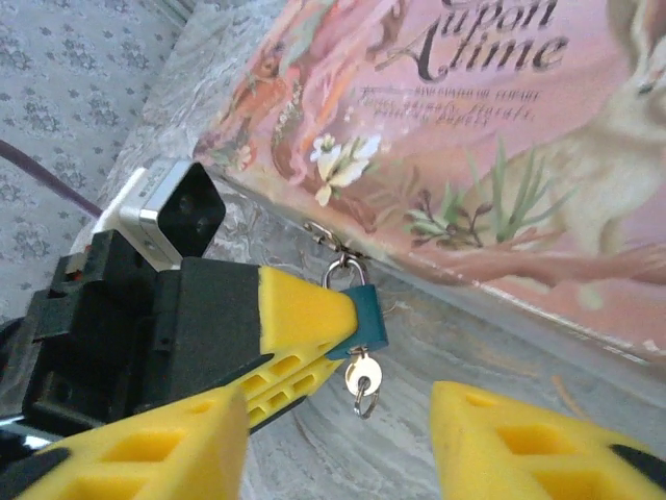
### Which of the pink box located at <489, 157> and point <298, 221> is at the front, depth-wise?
the pink box located at <489, 157>

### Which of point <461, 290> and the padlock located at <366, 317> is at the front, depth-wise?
point <461, 290>

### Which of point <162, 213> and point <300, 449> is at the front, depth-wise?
point <162, 213>

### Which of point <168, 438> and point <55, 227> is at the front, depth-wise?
point <168, 438>

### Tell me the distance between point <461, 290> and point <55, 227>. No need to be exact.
0.67m

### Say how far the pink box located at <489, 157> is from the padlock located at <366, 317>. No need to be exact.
0.07m

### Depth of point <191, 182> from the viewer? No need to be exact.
0.20m

